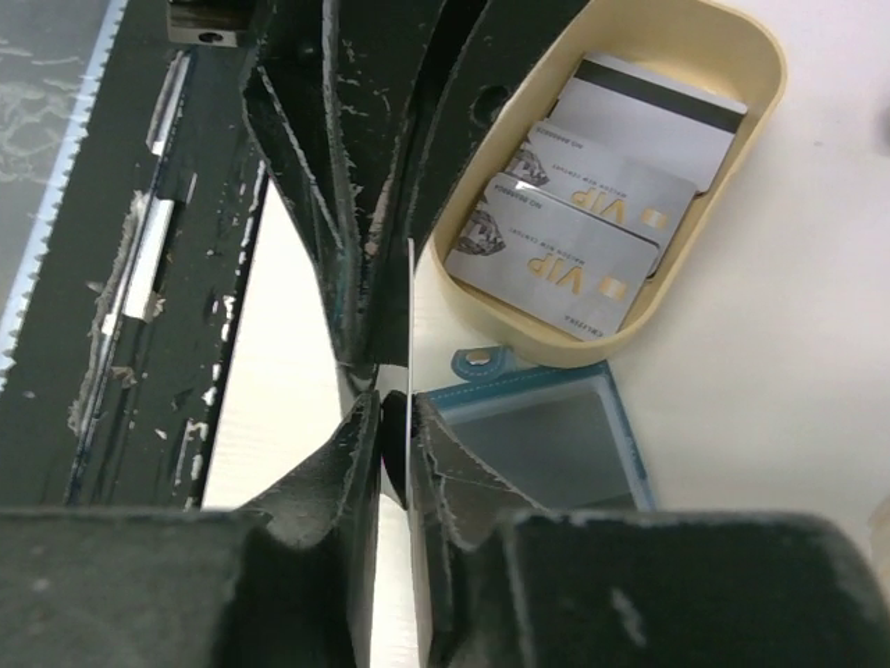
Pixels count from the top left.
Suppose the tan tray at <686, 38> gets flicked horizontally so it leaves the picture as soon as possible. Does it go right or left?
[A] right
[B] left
A

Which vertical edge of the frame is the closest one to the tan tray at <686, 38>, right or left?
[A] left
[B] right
B

